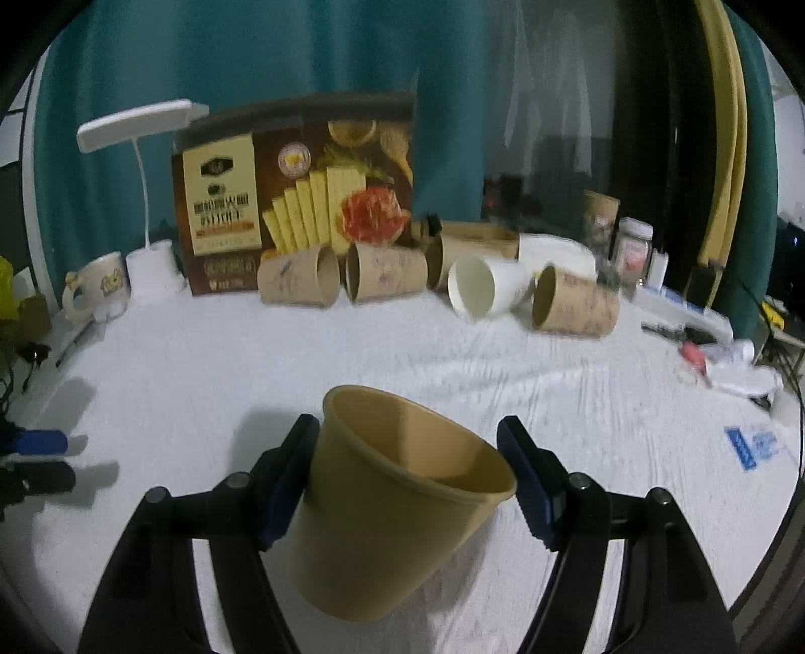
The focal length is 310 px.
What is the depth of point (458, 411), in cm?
22.0
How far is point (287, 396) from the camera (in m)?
0.23
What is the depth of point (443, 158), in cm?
42.3
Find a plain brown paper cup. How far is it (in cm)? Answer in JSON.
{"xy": [306, 275], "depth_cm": 32.1}
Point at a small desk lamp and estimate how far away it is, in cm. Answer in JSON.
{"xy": [155, 277], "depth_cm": 38.0}
